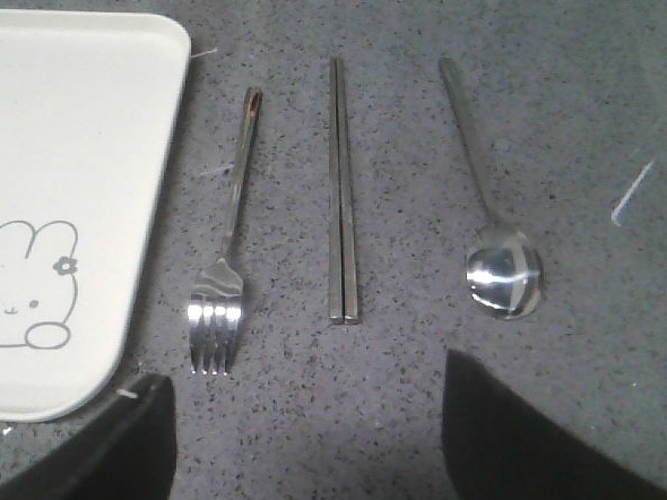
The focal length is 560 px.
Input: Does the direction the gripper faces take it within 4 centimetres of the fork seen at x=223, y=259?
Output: no
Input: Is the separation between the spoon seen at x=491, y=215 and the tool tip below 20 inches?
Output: yes
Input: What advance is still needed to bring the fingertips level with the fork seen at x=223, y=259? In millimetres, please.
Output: approx. 165 millimetres
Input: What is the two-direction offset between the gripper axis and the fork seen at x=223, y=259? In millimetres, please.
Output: left by 44 millimetres; down by 28 millimetres
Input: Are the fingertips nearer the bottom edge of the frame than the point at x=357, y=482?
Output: no
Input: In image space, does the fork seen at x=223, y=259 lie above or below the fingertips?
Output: above
